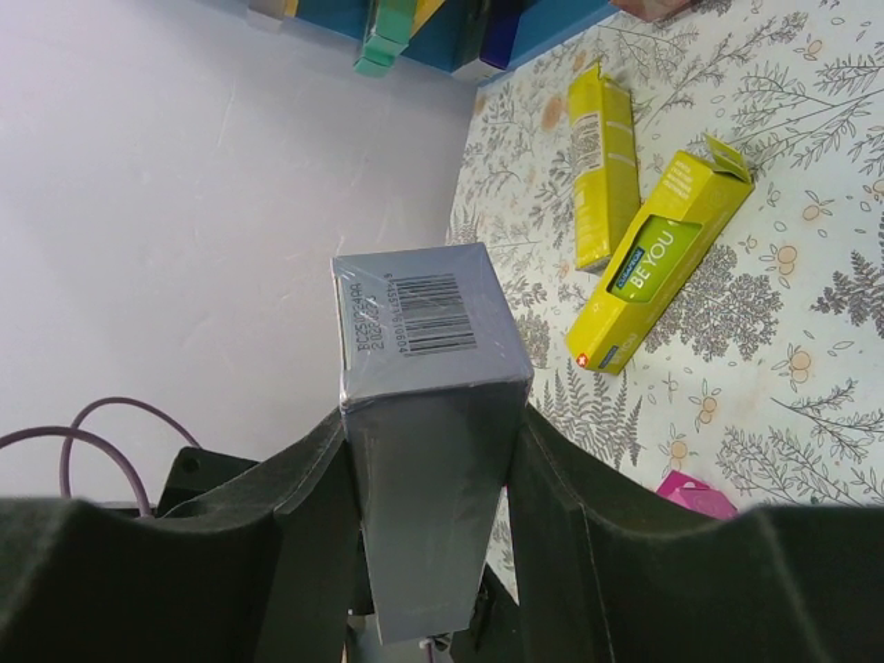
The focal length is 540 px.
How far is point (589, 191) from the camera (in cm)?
41.2
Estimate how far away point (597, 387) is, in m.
0.427
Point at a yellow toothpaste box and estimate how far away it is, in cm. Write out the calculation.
Pixel: (600, 104)
Endpoints: (574, 169), (636, 166)
Span in pixels = √((636 - 574)² + (169 - 166)²) = 62 px
Actual span ≈ 4.7 cm
Distance from the camera = focal length · actual span / span in pixels = 540 · 4.7 / 62 = 40.9 cm
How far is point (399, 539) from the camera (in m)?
0.146
